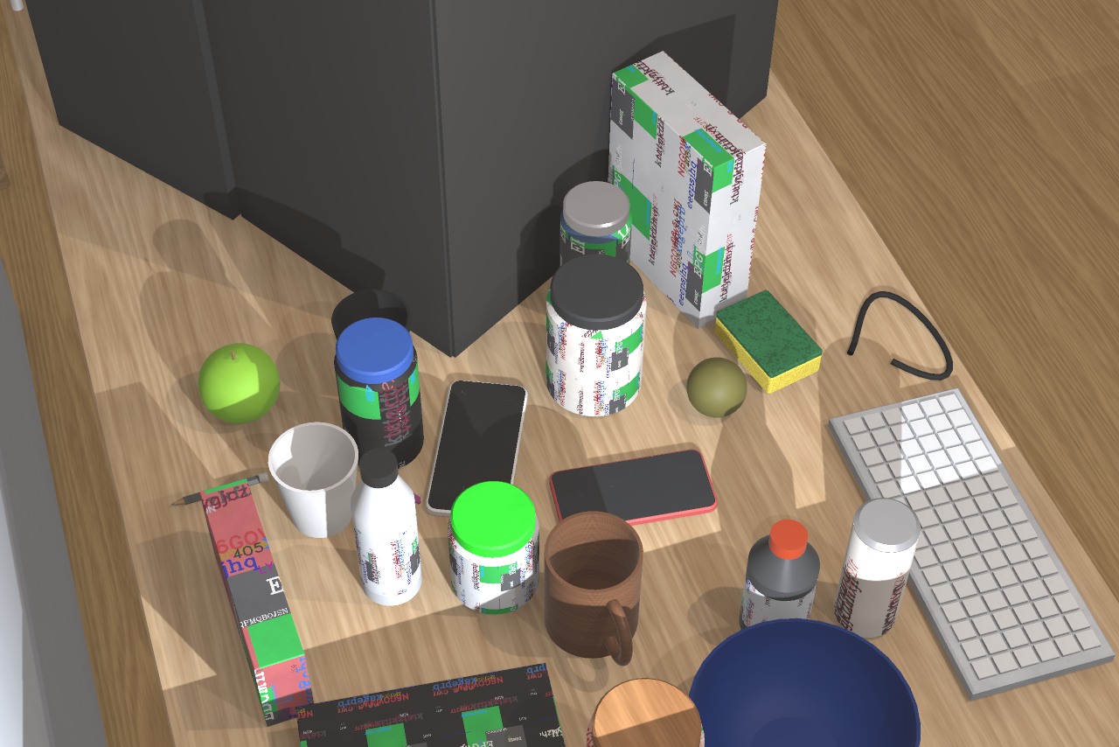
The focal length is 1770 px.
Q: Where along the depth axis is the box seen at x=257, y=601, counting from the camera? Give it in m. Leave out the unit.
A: 1.40
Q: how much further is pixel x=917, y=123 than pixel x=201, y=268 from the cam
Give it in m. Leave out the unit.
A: 1.26
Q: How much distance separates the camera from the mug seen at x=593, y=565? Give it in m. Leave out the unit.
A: 1.51
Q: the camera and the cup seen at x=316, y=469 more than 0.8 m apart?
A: Yes
